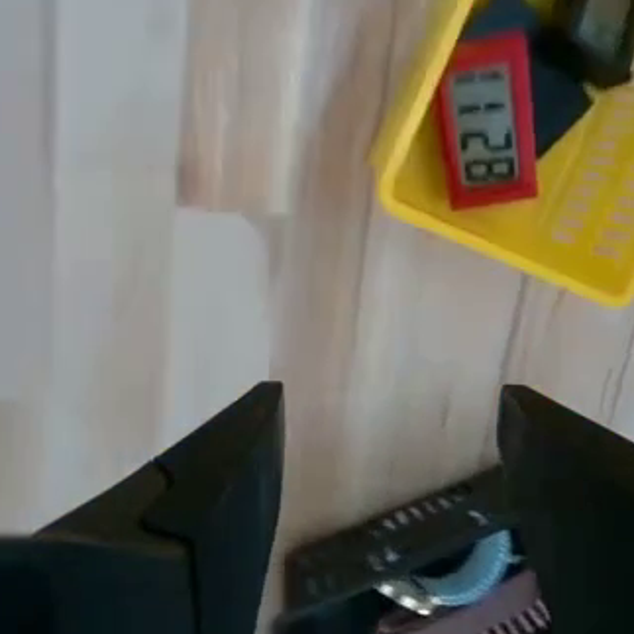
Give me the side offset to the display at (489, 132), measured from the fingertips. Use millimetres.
Right by 49 mm.

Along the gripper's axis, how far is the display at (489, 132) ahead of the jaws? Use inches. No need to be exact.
Approx. 6 in.

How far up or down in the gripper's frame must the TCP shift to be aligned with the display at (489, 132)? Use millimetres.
Up by 32 mm.

